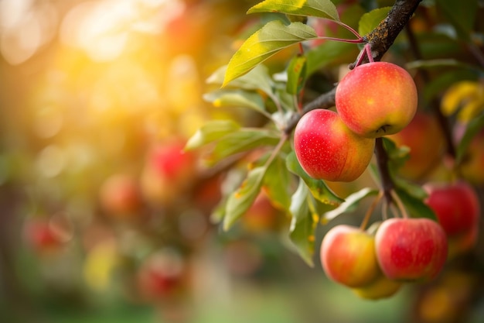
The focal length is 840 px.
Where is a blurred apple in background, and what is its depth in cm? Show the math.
Location: (455, 213)
Edges: (445, 183), (468, 249)
Span in the image = sqrt((468 - 445)^2 + (249 - 183)^2) = 70 px
Physical span: about 7.5 cm
Depth = focal length * physical span / span in the image = 840 * 7.5 / 70 = 90.0 cm
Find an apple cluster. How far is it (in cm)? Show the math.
Location: (383, 255)
Edges: (322, 264), (447, 247)
Span in the image = sqrt((447 - 322)^2 + (264 - 247)^2) = 126 px
Physical span: about 12.0 cm
Depth = focal length * physical span / span in the image = 840 * 12.0 / 126 = 80.0 cm
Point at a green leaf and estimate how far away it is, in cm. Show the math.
Location: (266, 46)
Edges: (222, 84), (304, 24)
Span in the image = sqrt((304 - 222)^2 + (84 - 24)^2) = 102 px
Physical span: about 8.2 cm
Depth = focal length * physical span / span in the image = 840 * 8.2 / 102 = 67.5 cm
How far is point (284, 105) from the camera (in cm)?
81.9
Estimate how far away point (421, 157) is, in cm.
102.4
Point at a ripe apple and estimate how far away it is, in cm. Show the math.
Location: (376, 99)
Edges: (336, 105), (416, 93)
Span in the image = sqrt((416 - 336)^2 + (105 - 93)^2) = 81 px
Physical span: about 6.2 cm
Depth = focal length * physical span / span in the image = 840 * 6.2 / 81 = 64.3 cm
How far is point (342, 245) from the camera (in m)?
0.819
